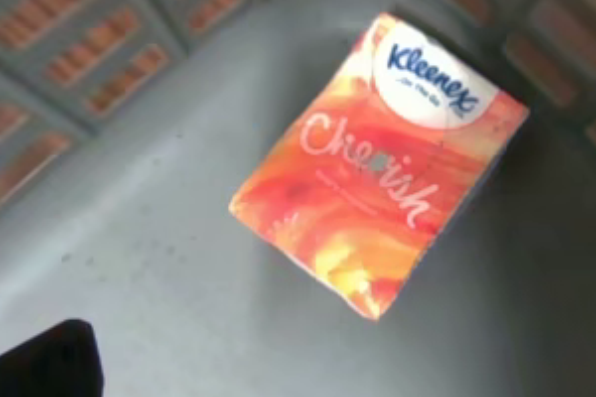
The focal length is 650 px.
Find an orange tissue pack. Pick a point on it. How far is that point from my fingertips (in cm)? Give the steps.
Where the fingertips would meet: pixel (378, 359), depth: about 9.5 cm
Orange tissue pack: pixel (372, 169), depth: about 17.4 cm
Ahead = object depth - fingertip depth = 17.4 - 9.5 = 7.9 cm
Right of the fingertips: about -0.2 cm
Down from the fingertips: about -2.4 cm
Straight-line distance = sqrt(ahead^2 + right^2 + down^2) = sqrt(7.9^2 + (-0.2)^2 + (-2.4)^2) = 8.3 cm
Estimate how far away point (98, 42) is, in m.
0.158
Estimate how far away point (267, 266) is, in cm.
19.6
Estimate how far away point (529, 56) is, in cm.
19.1
